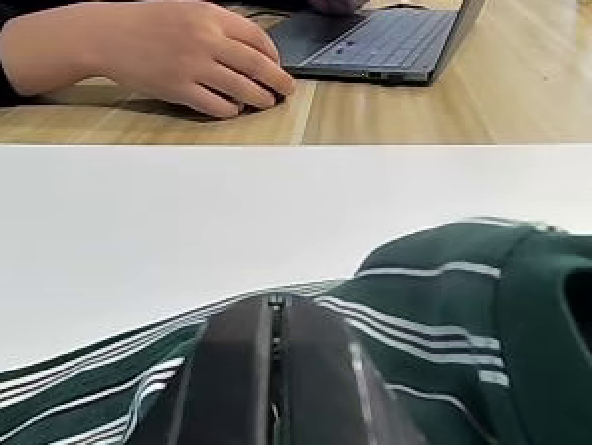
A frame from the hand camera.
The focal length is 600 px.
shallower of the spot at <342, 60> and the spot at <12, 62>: the spot at <12, 62>
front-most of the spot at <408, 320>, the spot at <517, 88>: the spot at <408, 320>
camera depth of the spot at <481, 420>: 12 centimeters
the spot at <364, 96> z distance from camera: 47 centimeters
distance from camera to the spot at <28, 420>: 18 centimeters
